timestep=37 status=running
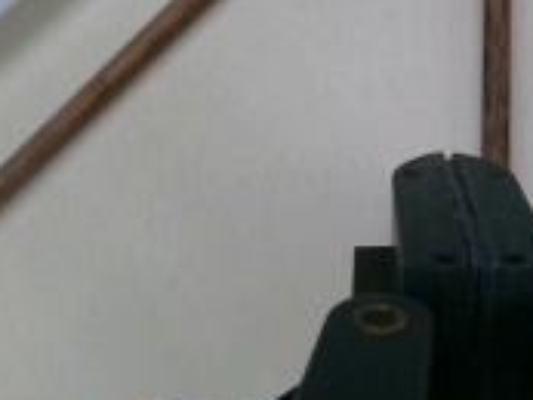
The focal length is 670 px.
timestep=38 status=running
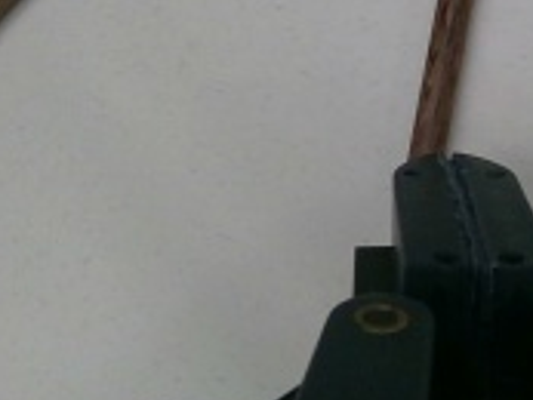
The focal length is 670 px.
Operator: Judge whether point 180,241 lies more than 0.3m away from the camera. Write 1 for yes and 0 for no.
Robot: 0
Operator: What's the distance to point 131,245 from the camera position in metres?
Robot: 0.143
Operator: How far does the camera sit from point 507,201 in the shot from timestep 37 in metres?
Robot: 0.082
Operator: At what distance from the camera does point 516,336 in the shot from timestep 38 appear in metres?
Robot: 0.070
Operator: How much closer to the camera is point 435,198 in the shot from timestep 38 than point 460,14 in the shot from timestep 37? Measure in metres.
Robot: 0.066
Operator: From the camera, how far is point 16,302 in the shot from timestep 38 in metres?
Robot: 0.152
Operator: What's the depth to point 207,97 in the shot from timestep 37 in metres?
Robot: 0.168
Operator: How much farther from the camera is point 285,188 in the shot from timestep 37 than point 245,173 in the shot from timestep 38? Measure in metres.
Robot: 0.022
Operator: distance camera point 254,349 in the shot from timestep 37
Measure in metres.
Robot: 0.150
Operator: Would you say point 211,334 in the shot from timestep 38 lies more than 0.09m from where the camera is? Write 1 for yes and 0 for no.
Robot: 1
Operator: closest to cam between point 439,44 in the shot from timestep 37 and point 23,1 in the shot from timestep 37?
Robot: point 439,44 in the shot from timestep 37
